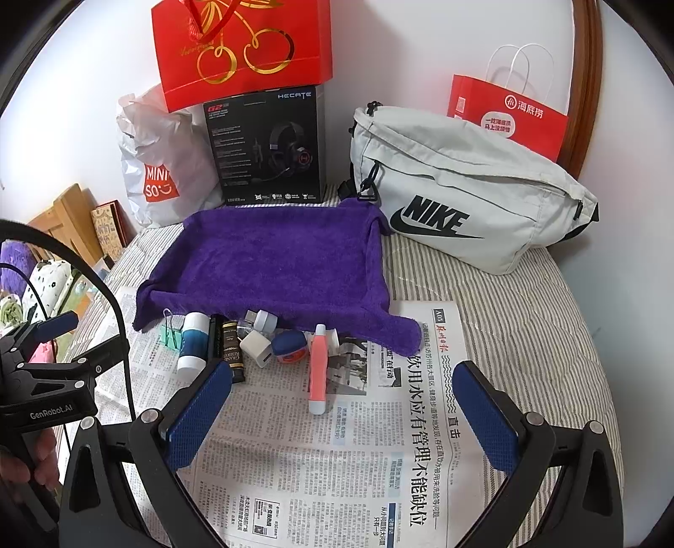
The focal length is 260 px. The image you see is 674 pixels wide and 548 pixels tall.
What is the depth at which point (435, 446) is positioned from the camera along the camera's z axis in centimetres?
19.7

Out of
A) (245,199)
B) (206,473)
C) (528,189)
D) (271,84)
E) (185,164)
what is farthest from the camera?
(245,199)

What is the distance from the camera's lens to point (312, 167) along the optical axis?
1.429 ft

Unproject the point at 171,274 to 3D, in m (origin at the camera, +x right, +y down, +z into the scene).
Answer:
(-0.268, -0.020, 0.342)

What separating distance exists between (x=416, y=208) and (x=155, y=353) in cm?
41.6

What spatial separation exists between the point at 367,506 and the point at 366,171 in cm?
42.1

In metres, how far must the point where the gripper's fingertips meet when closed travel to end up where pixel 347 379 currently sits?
0.142

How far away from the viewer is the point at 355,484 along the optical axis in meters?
0.182

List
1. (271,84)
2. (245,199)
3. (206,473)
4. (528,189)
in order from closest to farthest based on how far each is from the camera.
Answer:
1. (206,473)
2. (528,189)
3. (271,84)
4. (245,199)

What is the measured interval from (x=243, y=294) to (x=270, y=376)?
12.5 cm

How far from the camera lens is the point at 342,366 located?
10.59 inches

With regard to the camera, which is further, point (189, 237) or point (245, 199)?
point (245, 199)

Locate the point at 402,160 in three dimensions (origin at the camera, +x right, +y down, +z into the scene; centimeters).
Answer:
(8.8, -18.8, 34.6)

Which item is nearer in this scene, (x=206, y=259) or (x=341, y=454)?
(x=341, y=454)

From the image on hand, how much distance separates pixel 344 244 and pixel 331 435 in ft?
0.902

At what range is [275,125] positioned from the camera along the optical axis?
1.223 feet

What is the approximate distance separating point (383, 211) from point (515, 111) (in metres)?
0.315

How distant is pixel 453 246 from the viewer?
0.360 metres

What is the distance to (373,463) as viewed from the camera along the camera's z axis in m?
0.188

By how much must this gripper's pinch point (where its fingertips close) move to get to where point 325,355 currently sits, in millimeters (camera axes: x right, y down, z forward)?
(-18, 30, 114)

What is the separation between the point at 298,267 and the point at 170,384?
235 mm

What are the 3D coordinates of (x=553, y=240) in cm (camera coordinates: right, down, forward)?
(31.7, -6.9, 28.9)

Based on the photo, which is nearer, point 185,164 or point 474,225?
point 474,225

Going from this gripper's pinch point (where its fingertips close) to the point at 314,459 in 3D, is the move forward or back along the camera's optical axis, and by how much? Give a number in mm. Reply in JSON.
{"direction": "forward", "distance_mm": 63}

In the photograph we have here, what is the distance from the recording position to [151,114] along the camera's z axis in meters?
0.274

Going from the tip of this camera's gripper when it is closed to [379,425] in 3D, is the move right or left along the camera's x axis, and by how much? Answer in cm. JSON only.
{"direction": "right", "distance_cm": 3.5}

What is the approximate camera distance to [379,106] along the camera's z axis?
34.7 cm
